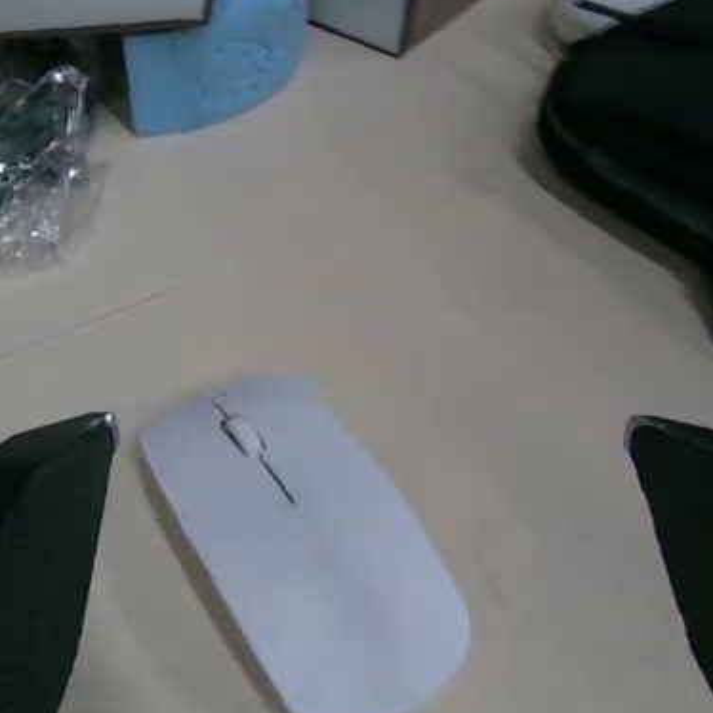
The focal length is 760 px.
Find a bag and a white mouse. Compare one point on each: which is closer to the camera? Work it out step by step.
Bag: pixel (666, 138), depth ≈ 30.8 cm
White mouse: pixel (330, 576), depth ≈ 20.4 cm
Depths: 20.4 < 30.8
Answer: white mouse
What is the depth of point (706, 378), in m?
0.26
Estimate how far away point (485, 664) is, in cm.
19.0
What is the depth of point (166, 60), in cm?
33.2
